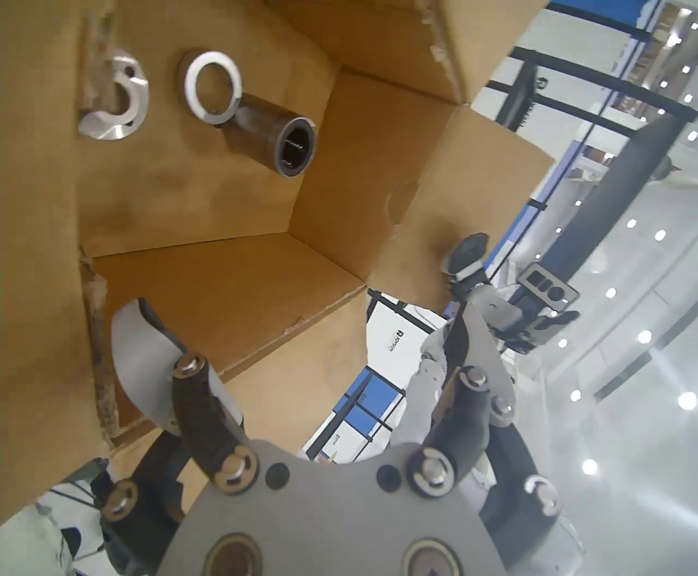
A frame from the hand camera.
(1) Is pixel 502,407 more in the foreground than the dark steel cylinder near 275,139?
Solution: Yes.
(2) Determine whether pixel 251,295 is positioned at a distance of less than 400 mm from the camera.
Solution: Yes.
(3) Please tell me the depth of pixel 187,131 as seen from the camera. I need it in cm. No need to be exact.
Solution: Roughly 20 cm.
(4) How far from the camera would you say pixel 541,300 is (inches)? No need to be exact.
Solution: Roughly 13 in.
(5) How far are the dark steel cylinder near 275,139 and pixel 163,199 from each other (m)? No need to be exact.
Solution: Roughly 0.11 m.
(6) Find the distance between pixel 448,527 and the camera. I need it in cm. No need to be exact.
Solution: Roughly 5 cm.
